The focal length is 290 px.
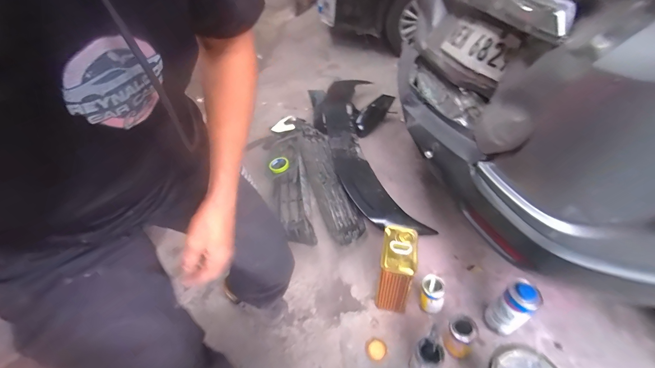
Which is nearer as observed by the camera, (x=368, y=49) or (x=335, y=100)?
(x=335, y=100)

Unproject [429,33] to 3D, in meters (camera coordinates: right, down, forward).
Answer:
(0.430, -0.636, 1.211)

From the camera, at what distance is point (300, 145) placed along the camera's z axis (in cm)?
149.9

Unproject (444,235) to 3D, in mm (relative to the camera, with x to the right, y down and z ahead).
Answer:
(484, 214, 1188)

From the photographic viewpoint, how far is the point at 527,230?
1.975ft

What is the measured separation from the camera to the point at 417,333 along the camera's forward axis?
87.4cm

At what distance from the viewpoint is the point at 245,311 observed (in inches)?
40.29

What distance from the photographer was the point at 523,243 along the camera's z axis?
624 mm

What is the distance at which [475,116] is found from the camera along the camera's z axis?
0.99 metres

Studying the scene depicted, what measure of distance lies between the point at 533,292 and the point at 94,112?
0.98 meters

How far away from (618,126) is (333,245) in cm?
86.2

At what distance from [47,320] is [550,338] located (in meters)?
1.20

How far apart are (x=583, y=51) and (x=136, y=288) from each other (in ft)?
2.81

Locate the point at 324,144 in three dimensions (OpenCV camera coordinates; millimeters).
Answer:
(-14, -215, 1544)

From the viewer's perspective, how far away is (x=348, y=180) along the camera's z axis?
1327 mm

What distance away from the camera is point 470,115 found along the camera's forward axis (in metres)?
1.01

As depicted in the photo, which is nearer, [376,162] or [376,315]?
[376,315]

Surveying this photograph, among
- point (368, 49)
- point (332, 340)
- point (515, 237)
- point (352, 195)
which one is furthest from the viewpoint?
point (368, 49)

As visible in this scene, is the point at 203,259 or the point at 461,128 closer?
the point at 203,259

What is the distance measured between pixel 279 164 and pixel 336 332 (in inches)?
31.82

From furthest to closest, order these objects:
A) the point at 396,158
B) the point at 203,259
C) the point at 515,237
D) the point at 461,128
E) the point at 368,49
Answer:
the point at 368,49 > the point at 396,158 > the point at 461,128 > the point at 515,237 > the point at 203,259

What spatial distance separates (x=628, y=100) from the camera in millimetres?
485

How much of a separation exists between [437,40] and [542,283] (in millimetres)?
974
